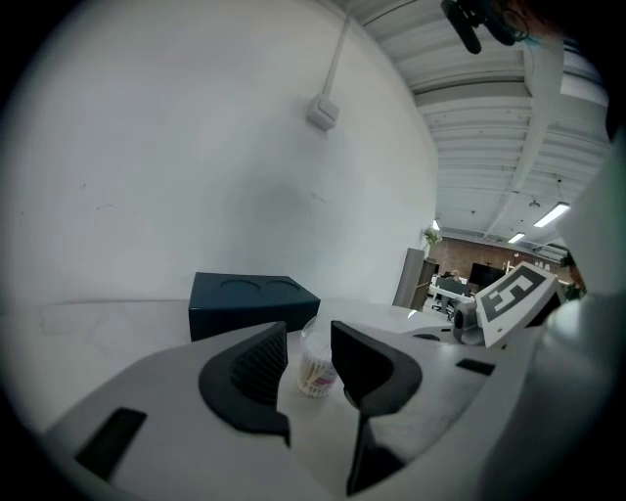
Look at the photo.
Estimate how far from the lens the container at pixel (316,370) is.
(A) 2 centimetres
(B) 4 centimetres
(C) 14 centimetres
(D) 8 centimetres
(C)

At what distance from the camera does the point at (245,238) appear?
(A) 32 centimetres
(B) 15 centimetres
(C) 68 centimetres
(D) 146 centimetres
(A)

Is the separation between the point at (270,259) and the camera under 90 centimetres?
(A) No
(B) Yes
(B)

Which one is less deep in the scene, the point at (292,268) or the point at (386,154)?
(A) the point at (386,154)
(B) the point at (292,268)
(B)

